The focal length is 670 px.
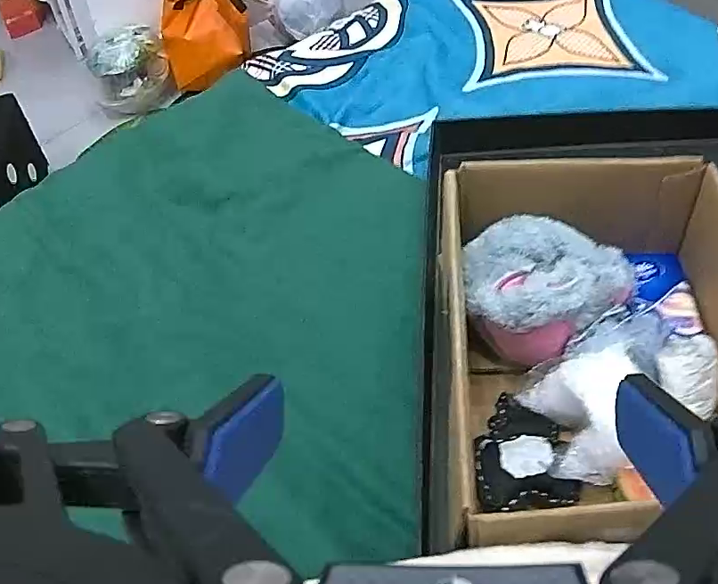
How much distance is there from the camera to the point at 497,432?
0.34m

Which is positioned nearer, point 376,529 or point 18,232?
point 376,529

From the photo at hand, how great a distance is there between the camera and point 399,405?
404mm

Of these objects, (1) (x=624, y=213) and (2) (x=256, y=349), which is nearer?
(1) (x=624, y=213)

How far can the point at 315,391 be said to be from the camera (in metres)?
0.42

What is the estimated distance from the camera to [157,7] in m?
1.45

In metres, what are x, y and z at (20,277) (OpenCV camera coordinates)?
(-0.293, -0.006, 0.521)

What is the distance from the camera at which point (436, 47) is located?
2.032 feet

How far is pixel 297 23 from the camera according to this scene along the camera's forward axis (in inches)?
57.06

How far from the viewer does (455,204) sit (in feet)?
1.15

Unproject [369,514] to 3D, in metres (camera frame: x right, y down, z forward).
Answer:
(0.003, 0.125, 0.361)

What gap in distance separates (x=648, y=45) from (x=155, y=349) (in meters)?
0.54

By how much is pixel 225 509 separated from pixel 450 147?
47.8cm

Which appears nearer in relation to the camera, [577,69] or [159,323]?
[159,323]

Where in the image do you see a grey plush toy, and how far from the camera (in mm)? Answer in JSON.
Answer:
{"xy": [542, 260], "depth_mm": 359}

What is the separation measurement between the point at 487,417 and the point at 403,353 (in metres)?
0.08

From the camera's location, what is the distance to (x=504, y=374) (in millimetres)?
391

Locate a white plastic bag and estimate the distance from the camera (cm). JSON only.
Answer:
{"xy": [582, 394], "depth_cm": 31.6}

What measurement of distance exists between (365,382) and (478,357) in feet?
0.24
